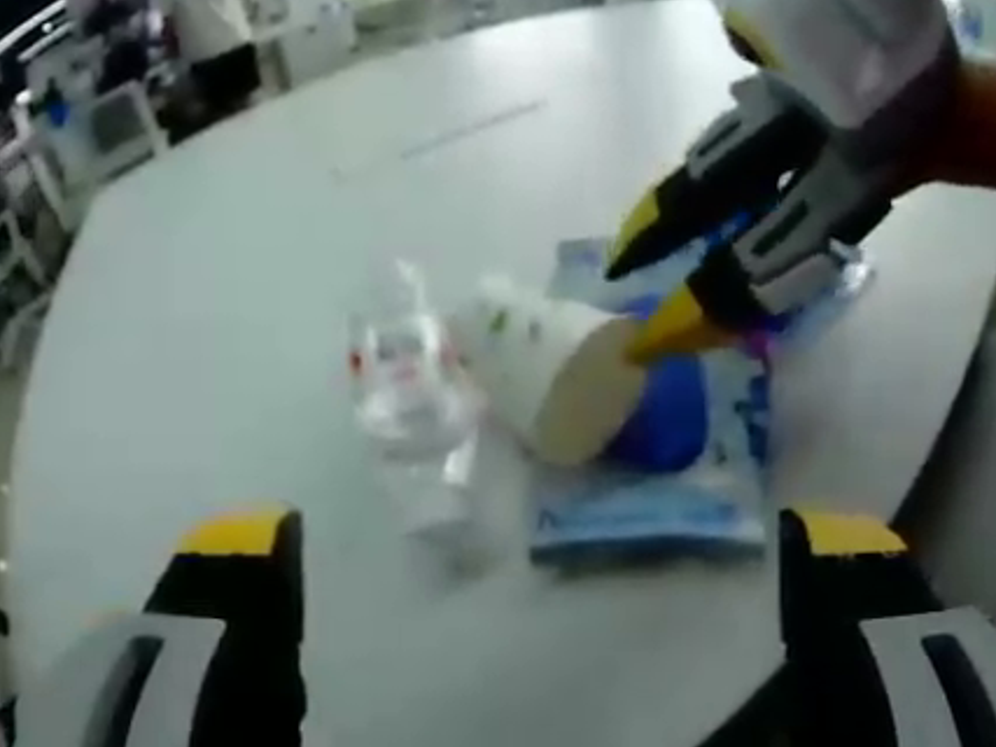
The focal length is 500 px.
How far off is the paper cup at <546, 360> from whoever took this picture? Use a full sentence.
The distance from the camera to the paper cup at <546, 360> is 18.9 cm.
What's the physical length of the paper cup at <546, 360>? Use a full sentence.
From one end to the other, the paper cup at <546, 360> is roughly 8.2 cm.
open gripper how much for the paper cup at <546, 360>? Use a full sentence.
Width-wise, the paper cup at <546, 360> comes in at 5.8 cm.
